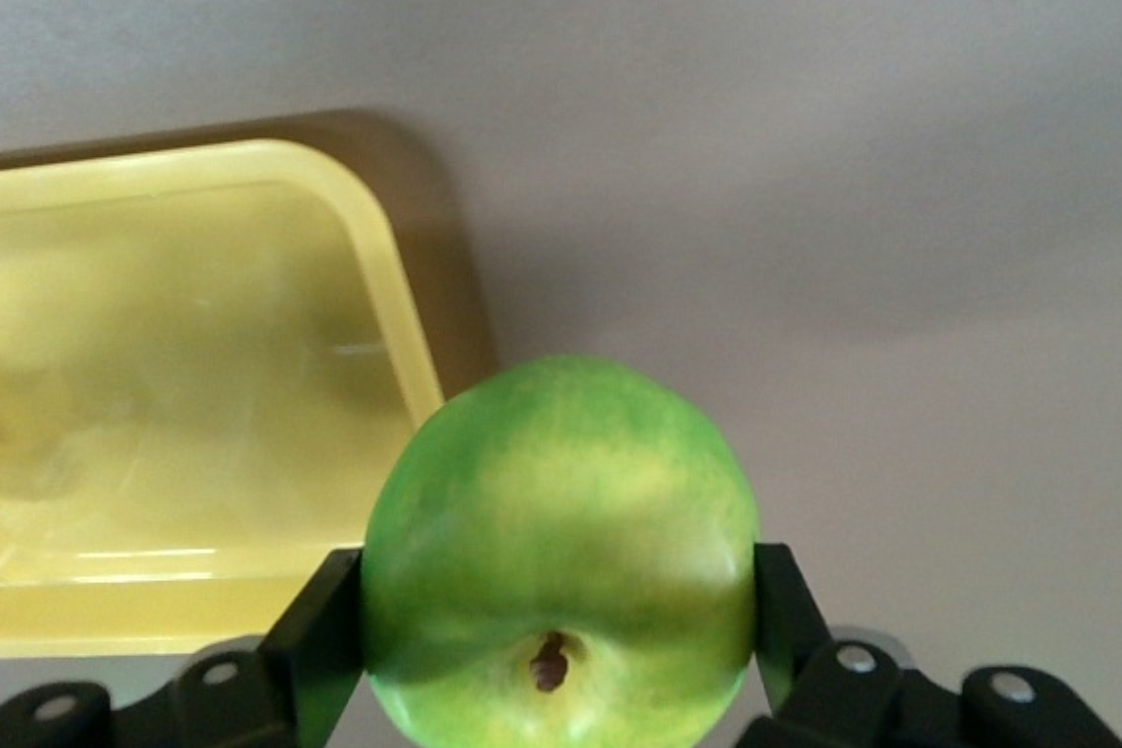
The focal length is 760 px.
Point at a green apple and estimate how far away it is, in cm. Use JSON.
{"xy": [563, 530], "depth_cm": 12.7}
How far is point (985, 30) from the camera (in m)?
0.238
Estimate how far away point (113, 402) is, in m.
0.323
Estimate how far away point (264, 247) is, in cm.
28.0
